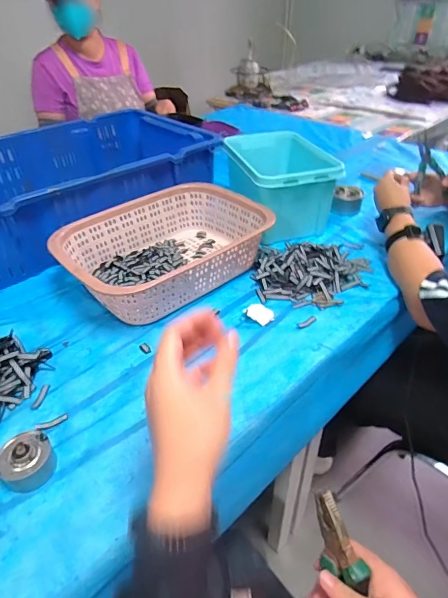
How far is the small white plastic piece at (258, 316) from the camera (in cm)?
64.7
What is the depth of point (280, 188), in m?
0.793
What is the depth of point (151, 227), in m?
0.684
